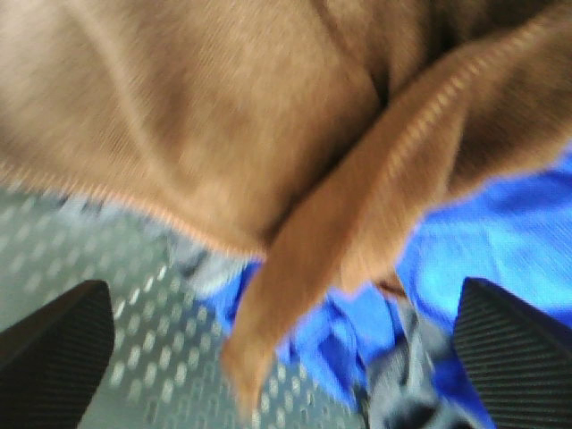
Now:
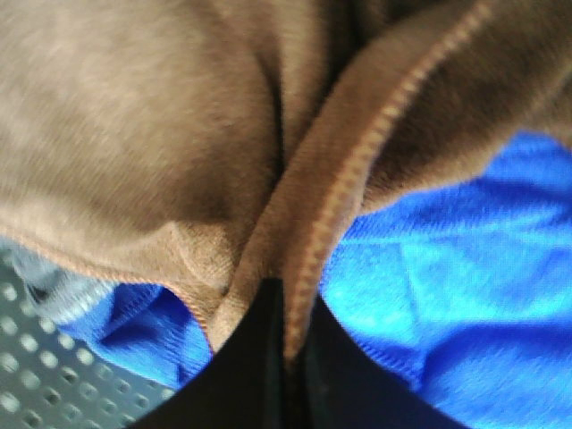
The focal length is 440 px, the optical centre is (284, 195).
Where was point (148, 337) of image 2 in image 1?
hidden
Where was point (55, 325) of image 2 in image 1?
[193, 303]
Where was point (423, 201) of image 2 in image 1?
[506, 196]
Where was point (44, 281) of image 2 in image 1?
[189, 265]
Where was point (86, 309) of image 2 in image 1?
[220, 288]
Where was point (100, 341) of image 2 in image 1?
[227, 318]
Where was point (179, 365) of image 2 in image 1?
[289, 342]
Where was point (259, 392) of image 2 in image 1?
on the gripper
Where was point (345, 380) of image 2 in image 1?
on the gripper
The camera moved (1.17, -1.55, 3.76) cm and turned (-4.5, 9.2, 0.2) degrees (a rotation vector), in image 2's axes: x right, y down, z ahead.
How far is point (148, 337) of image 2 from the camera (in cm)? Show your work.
In image 1: hidden, so can't triangulate
Depth ≈ 18.9 cm
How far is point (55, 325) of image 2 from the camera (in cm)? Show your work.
In image 1: (193, 303)
Lens distortion: small
Corrected for the turn = (193, 303) rotated by (4.5, -9.2, -0.2) degrees = (119, 272)
Shift in x = 119 - 55 = 64 px
Pixels from centre = 119 - 284 = -165 px
Depth = (focal length · move right - pixels from centre · move ahead) / shift = (440 · 1.17 - (-165) · 3.76) / 64 = (514.8 - (-620.4)) / 64 = 1135.2 / 64 = 17.7 cm
